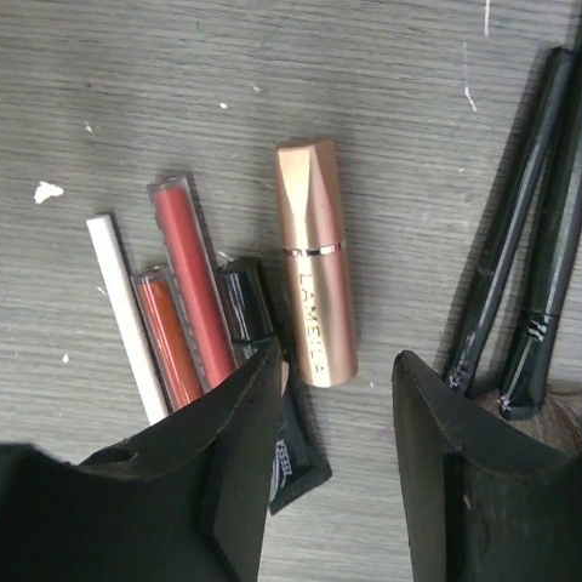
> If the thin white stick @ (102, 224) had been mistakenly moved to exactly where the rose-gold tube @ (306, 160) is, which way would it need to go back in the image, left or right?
left
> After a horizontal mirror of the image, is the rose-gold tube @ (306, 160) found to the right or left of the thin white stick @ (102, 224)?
left
